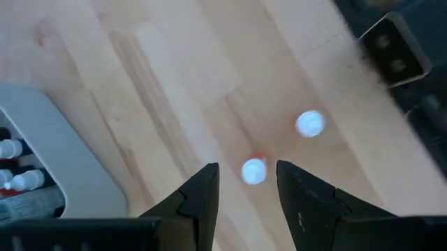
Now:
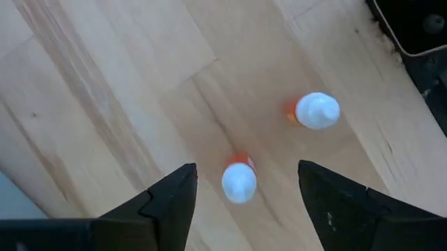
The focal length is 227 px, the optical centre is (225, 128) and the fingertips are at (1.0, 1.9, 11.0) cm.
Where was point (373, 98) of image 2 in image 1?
[362, 117]
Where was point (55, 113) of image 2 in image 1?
[130, 118]
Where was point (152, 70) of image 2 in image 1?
[197, 90]
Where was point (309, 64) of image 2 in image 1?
[313, 90]
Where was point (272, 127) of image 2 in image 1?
[282, 135]
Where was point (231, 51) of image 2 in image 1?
[254, 78]
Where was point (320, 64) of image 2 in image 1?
[321, 90]
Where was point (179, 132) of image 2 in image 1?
[215, 135]
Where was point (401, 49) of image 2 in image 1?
[385, 80]
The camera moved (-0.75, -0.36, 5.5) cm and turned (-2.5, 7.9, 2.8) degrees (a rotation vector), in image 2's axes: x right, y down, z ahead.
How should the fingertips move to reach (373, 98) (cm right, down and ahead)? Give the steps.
Same point in image 1: (362, 117)
Lens distortion: small
Corrected for the turn = (362, 117) rotated by (2.5, -7.9, -2.8) degrees = (322, 103)
Shift in x = 322 - 373 = -51 px
Pixels from centre = 322 - 225 = 97 px
Depth = (focal length × move right - pixels from centre × move ahead) / shift = (227 × (-0.75) - 97 × 5.5) / (-51) = (-170.25 - 533.5) / (-51) = -703.75 / (-51) = 13.8 cm
Right of the camera = (x - centre x) × depth / focal length = (373 - 225) × 13.8 / 227 = 9.0 cm
Down from the camera = (y - centre y) × depth / focal length = (98 - 128) × 13.8 / 227 = -1.8 cm
Offset = (right, down, depth) - fingertips = (9.0, -1.8, 13.8) - (1.0, 1.9, 11.0) = (8.0, -3.7, 2.8) cm
Between the fingers? no
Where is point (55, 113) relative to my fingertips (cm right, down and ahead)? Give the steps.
Same point in image 1: (130, 118)
Lens distortion: small
Corrected for the turn = (130, 118) rotated by (2.5, -7.9, -2.8) degrees = (90, 113)
Shift in x = 90 - 55 = 35 px
Pixels from centre = 90 - 225 = -135 px
Depth = (focal length × move right - pixels from centre × move ahead) / shift = (227 × (-0.75) - (-135) × 5.5) / 35 = (-170.25 - (-742.5)) / 35 = 572.25 / 35 = 16.4 cm
Right of the camera ≈ -12.5 cm
Down from the camera ≈ -1.1 cm
Offset = (right, down, depth) - fingertips = (-12.5, -1.1, 16.4) - (1.0, 1.9, 11.0) = (-13.5, -3.0, 5.4) cm
Between the fingers? no
